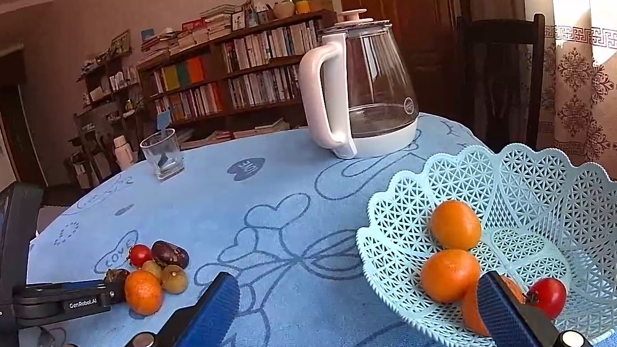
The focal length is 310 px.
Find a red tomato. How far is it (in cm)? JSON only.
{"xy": [549, 293], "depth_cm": 15.7}
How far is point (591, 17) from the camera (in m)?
0.53
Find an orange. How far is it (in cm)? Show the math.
Pixel: (453, 222)
Endpoints: (440, 203), (470, 248)
Span in the image = √((470 − 440)² + (248 − 203)²) = 54 px
Real span ≈ 4.2 cm
Distance from the camera = focal length × real span ÷ span in the image = 310 × 4.2 ÷ 54 = 24.1 cm
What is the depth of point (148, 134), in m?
2.19
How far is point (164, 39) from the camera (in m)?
1.80
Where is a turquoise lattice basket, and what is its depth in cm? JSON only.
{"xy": [554, 217], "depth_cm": 23.4}
